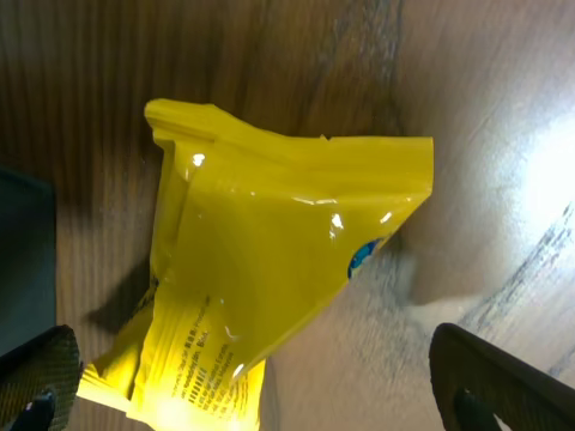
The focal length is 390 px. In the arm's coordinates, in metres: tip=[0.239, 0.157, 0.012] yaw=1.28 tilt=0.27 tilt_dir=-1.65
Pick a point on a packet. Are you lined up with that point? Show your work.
Packet: at (265, 263)
Going straight down, the gripper lands at: (248, 355)
Gap right in the picture: about 0.004 m
Gap up in the picture: about 0.028 m
Picture right, in the arm's axes = (cos(yaw), sin(yaw)) = (cos(1.28), sin(1.28)) = (0.287, 0.958)
Picture up, in the arm's axes = (-sin(yaw), cos(yaw)) = (-0.958, 0.287)
Move = gap right * picture right + gap up * picture up = 0.004 * (0.287, 0.958) + 0.028 * (-0.958, 0.287) = (-0.026, 0.012) m
Goal = tip + move = (0.239, 0.157) + (-0.026, 0.012) = (0.213, 0.169) m
Distance to move = sqrt((-0.026)^2 + 0.012^2) = 0.029 m
Lined up (within 0.02 m)? 0.029 >= 0.02, so no
